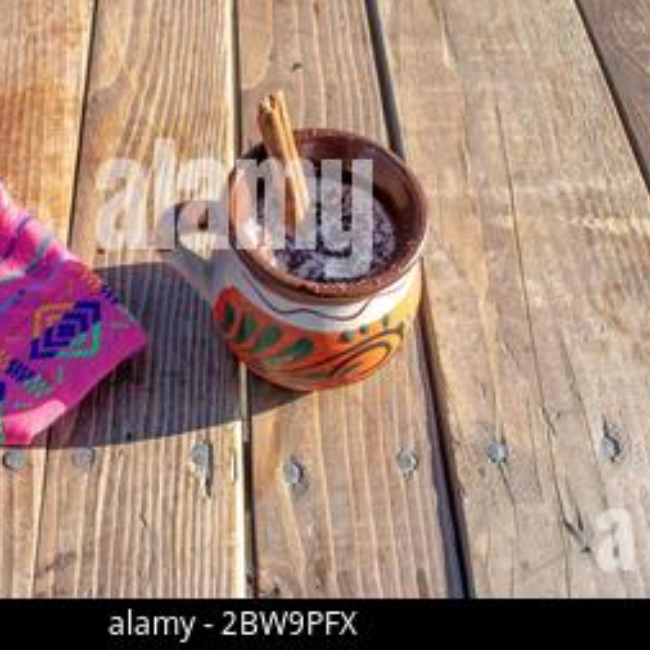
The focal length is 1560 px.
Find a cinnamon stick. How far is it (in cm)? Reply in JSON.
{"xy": [286, 158], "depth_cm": 62.2}
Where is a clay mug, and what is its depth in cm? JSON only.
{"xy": [294, 304], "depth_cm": 61.8}
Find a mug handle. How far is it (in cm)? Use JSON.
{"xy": [181, 253], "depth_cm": 65.6}
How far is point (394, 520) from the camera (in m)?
0.63
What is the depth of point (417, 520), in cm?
63.0
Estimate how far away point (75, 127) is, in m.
0.78
